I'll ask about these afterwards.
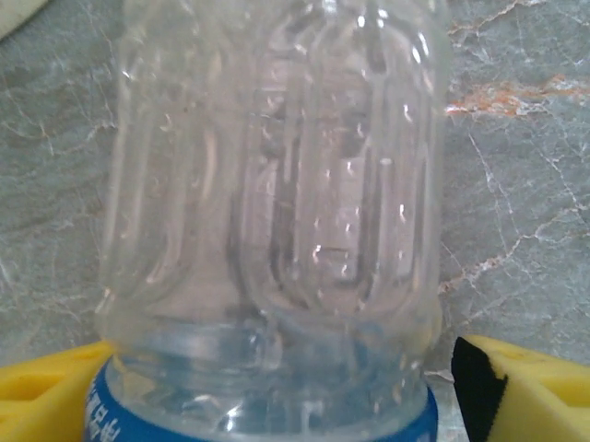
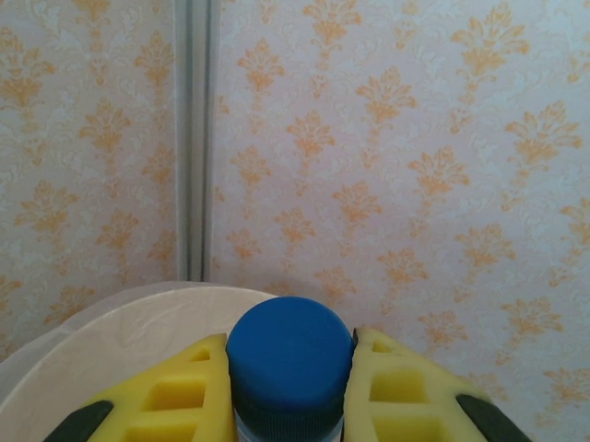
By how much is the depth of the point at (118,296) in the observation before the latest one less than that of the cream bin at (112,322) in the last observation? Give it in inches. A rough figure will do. 8 inches
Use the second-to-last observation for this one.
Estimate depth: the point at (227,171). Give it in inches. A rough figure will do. 4 inches
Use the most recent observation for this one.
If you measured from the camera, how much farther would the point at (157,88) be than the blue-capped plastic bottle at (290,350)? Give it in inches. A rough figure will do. 13 inches
